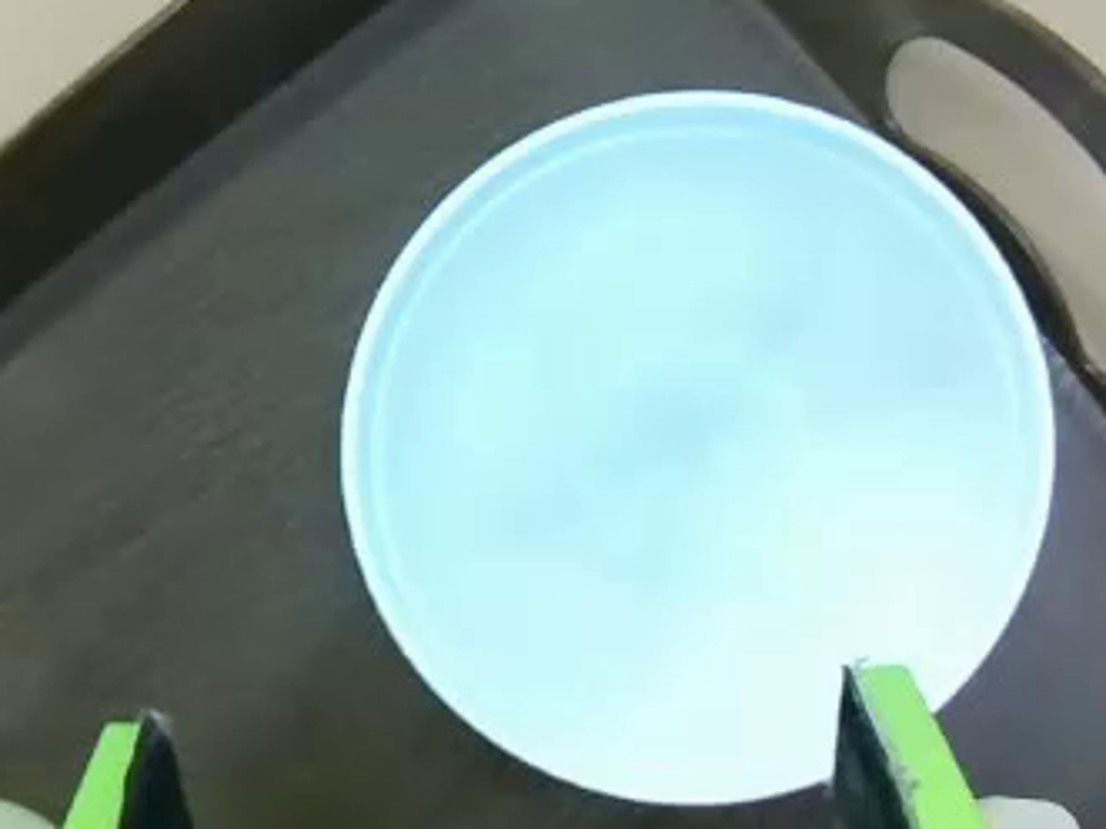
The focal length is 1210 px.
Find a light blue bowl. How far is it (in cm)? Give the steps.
Position in the image: (700, 422)
Edges: (395, 633), (998, 254)
Size in the image = √((998 − 395)² + (633 − 254)²) = 712 px
Physical size ≈ 11.3 cm
Depth = focal length × physical size ÷ size in the image = 1210 × 11.3 ÷ 712 = 19.2 cm
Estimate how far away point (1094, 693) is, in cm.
21.0
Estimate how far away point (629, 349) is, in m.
0.191
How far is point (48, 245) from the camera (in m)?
0.266
